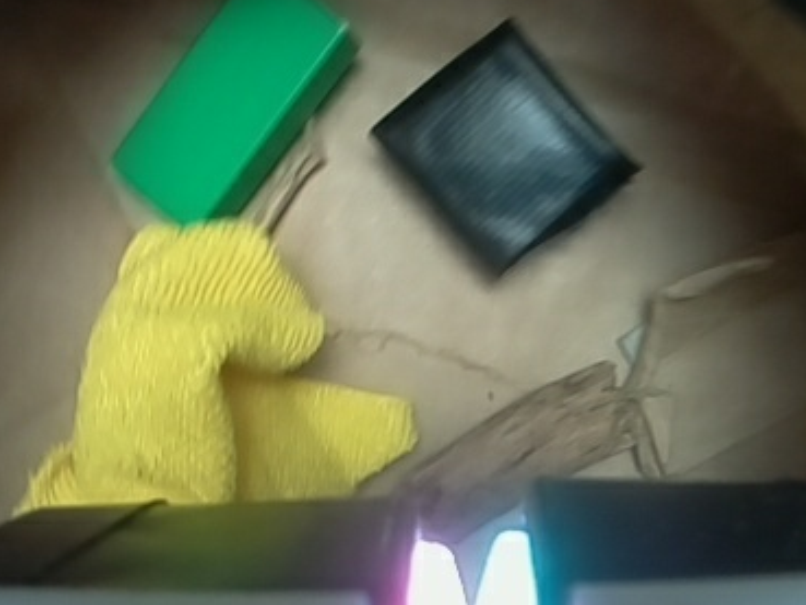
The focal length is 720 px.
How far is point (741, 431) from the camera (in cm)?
17.8
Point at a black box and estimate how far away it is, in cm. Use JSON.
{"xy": [505, 143], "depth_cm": 16.5}
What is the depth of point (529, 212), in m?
0.165
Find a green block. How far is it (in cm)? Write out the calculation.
Position in the image: (232, 88)
Opposite edges: (179, 64), (288, 147)
Span in pixels = √((288 - 179)² + (147 - 64)²) = 137 px
Physical span ≈ 3.2 cm
Depth = focal length × physical span / span in pixels = 720 × 3.2 / 137 = 16.8 cm
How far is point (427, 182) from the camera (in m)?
0.167
